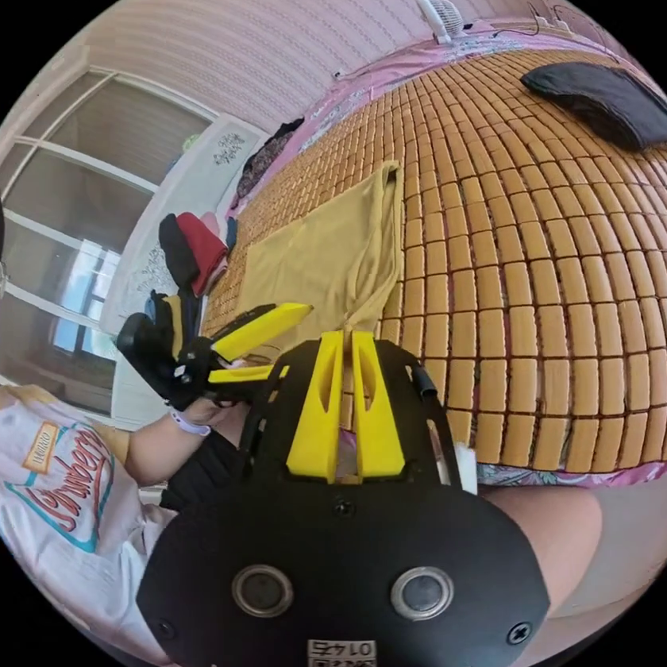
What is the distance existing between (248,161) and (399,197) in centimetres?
165.5

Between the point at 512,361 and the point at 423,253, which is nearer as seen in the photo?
the point at 512,361

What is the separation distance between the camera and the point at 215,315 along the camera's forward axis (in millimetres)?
777

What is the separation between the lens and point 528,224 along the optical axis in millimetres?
145

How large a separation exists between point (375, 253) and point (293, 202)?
0.453 meters

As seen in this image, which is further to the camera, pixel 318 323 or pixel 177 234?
pixel 177 234

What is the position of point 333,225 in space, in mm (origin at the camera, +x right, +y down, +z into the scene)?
(-1, -188, 365)

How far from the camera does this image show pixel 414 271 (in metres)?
0.229

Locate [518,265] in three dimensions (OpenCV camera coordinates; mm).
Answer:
(164, -61, 151)

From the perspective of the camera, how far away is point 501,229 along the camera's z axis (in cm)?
16.6

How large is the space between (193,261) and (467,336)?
103.7cm

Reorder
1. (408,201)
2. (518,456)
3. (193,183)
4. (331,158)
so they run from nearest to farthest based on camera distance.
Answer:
(518,456), (408,201), (331,158), (193,183)

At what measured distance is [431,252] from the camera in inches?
8.61

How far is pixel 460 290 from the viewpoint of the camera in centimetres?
18.7

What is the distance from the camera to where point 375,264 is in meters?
0.255

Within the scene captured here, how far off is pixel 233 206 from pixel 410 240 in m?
1.589

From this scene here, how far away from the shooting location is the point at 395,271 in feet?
0.798

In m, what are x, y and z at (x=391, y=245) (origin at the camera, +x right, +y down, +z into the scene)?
(0.071, -0.108, 0.255)

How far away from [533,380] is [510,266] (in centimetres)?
10.2

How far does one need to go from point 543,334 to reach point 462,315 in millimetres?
74

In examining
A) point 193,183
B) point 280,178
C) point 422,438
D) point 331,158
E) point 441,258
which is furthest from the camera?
point 193,183

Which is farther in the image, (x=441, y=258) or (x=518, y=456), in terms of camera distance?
(x=441, y=258)

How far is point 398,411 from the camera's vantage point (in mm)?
73
